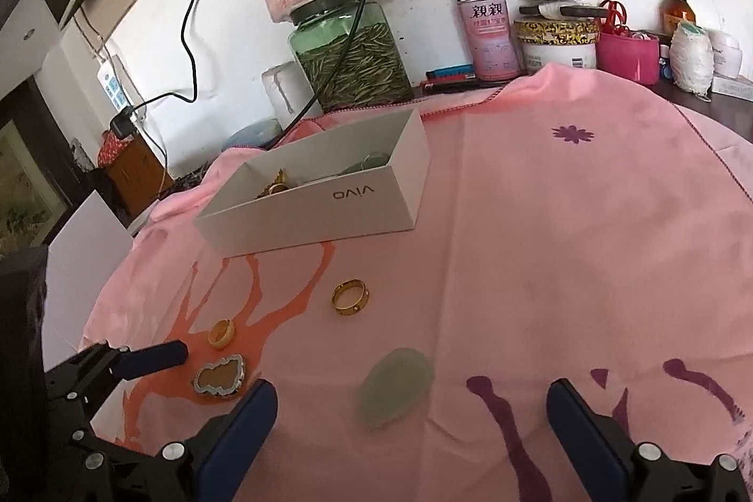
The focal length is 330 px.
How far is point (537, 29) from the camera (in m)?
0.256
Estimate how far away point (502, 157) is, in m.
0.220
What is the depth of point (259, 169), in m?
0.284
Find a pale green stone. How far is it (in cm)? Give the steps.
Location: (395, 385)
Endpoints: (362, 420), (426, 356)
Apparent size = sqrt((426 - 362)^2 + (420 - 356)^2) = 91 px
Physical size: about 3.9 cm
Distance = focal length * physical size / apparent size = 330 * 3.9 / 91 = 14.1 cm
